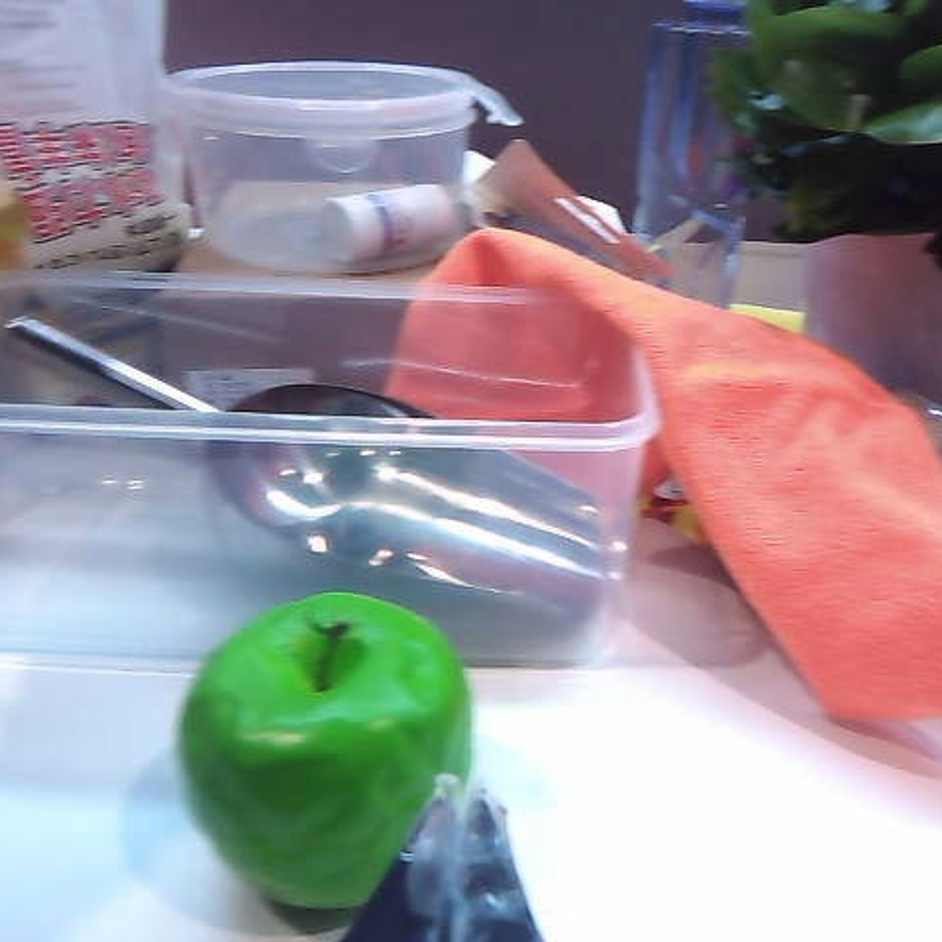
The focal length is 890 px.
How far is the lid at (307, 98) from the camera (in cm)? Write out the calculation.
True size ≈ 16.6 cm
Edge pixels: (169, 98), (503, 98)
Size in the image = 503 − 169 = 334 px
Distance from the camera = focal length × true size / size in the image = 890 × 16.6 / 334 = 44.2 cm
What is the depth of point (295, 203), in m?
0.437
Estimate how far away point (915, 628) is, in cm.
28.8
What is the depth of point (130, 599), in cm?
32.2
